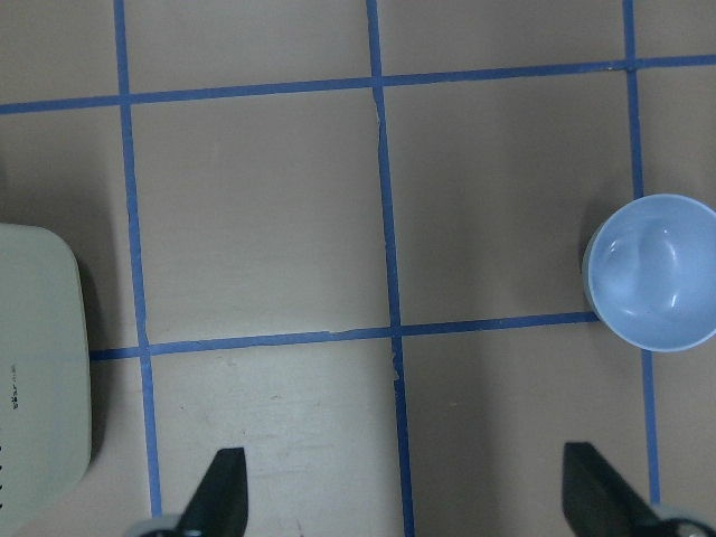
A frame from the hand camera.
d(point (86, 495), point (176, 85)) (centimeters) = 39.8
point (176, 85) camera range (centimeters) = 48.9
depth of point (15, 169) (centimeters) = 48.8
